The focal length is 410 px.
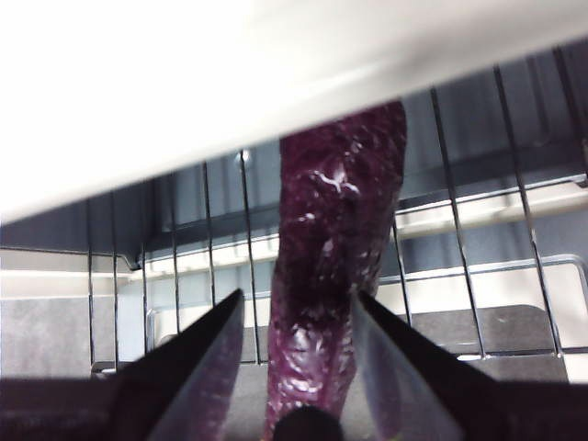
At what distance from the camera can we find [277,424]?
8.0 centimetres

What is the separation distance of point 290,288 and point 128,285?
188 mm

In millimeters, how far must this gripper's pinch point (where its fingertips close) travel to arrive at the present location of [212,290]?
131

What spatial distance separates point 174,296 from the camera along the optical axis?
267mm

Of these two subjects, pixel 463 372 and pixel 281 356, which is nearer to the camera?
pixel 463 372

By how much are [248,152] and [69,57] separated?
20.1 cm

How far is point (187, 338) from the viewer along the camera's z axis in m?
0.095

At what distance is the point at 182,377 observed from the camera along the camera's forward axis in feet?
0.262

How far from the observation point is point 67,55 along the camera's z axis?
0.206ft

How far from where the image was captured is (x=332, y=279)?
0.127 metres

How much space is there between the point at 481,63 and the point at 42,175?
8.2 cm

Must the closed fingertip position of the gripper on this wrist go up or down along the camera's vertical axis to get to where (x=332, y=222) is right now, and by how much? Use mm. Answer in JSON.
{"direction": "up", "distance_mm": 25}

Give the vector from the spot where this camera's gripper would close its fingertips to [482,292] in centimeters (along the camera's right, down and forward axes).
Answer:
(7.9, 0.6, 4.7)

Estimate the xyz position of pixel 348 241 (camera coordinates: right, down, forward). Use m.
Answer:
(0.014, 0.007, 0.126)

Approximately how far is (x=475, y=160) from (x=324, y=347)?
0.116m

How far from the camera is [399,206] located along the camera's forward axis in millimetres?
195

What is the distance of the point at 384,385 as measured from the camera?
100 millimetres

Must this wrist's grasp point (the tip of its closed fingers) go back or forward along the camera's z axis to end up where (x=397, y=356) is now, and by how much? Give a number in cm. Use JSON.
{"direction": "back", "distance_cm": 4.2}

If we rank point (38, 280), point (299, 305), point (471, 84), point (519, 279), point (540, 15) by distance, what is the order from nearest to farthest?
point (540, 15)
point (299, 305)
point (519, 279)
point (471, 84)
point (38, 280)

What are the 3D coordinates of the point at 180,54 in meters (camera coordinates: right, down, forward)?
(-0.018, -0.024, 0.062)

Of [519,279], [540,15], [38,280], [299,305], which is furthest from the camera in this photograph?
[38,280]

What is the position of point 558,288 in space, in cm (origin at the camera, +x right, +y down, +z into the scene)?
(10.5, 2.8, 17.0)

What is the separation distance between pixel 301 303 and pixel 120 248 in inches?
6.76

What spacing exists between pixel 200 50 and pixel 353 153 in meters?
0.067

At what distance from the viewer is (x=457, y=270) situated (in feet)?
0.602

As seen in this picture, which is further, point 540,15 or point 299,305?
point 299,305

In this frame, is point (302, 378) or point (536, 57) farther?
point (536, 57)
